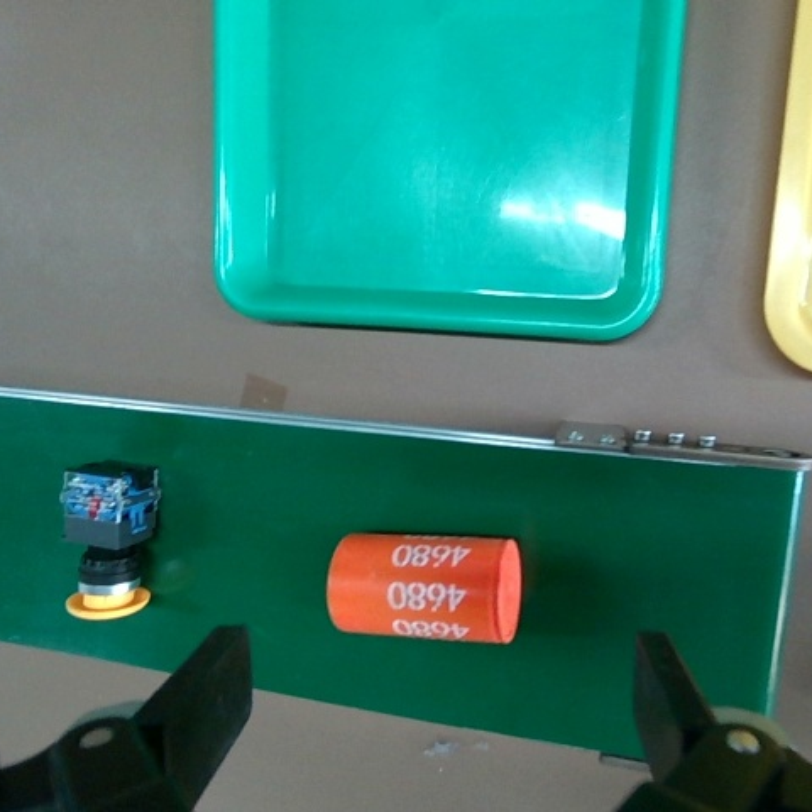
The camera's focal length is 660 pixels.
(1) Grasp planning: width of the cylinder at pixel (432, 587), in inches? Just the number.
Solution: 1.7
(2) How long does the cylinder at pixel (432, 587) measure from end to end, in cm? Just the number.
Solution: 8.8
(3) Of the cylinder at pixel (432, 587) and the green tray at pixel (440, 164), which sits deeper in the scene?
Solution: green tray
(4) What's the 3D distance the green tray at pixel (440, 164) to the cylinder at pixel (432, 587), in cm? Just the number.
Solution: 23.0
